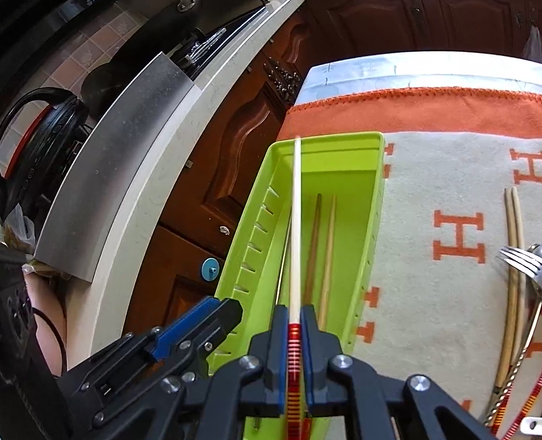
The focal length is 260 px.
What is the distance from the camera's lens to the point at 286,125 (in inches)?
13.46

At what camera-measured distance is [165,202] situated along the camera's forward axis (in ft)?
0.969

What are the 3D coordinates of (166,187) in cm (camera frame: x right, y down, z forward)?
(-13.0, -4.3, 29.5)

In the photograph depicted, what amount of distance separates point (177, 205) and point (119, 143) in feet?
0.399

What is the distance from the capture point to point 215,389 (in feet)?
0.204

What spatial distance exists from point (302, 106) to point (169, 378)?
1.177ft

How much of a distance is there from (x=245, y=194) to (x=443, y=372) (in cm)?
39.6

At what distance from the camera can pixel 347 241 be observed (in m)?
0.212

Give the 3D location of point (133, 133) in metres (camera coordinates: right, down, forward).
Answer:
(-0.194, -0.125, 0.303)

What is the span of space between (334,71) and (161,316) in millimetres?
462

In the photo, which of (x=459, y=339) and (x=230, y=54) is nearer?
(x=459, y=339)

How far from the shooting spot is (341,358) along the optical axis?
74 millimetres

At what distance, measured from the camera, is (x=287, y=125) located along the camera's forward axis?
339 millimetres

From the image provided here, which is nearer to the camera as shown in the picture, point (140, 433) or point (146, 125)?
point (140, 433)

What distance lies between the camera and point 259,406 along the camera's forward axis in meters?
0.061

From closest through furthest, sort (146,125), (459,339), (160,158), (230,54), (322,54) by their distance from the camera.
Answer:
(459,339)
(160,158)
(146,125)
(230,54)
(322,54)

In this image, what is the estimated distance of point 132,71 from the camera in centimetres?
51.6

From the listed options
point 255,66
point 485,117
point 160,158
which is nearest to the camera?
point 485,117

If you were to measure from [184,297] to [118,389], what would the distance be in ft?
0.804

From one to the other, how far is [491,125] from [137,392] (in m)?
0.349

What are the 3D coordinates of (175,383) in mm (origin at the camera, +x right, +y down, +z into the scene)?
(-32, 51, 65)

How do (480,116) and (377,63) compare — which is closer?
(480,116)

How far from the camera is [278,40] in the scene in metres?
0.496
